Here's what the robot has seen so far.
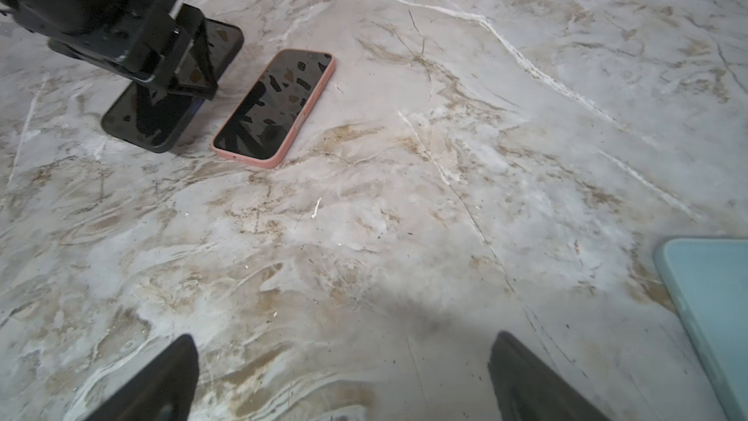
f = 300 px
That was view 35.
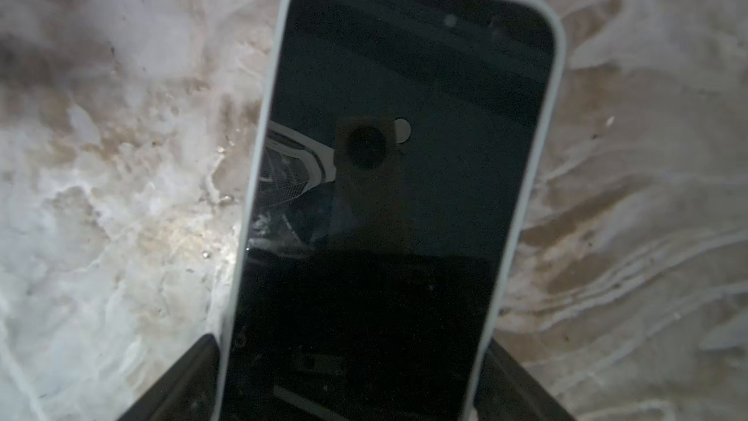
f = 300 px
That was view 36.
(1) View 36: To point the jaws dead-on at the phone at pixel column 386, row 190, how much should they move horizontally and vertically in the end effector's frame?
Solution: Move 1.3 cm to the right and 4.4 cm up.
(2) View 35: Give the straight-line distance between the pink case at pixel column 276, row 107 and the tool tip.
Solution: 23.9 cm from the fingertips.
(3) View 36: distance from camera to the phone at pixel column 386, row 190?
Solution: It's 9.1 cm away.
